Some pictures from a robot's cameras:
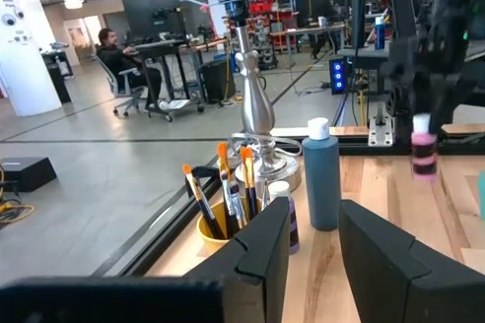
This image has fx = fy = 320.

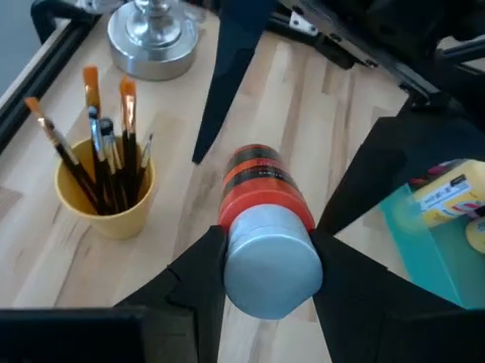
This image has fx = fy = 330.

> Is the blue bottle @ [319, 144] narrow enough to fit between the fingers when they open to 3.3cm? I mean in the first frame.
no
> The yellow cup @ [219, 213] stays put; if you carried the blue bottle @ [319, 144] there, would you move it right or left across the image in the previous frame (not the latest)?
left
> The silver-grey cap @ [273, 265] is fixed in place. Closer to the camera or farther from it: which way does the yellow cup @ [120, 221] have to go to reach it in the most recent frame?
closer
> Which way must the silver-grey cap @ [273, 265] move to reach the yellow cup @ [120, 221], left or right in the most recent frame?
left
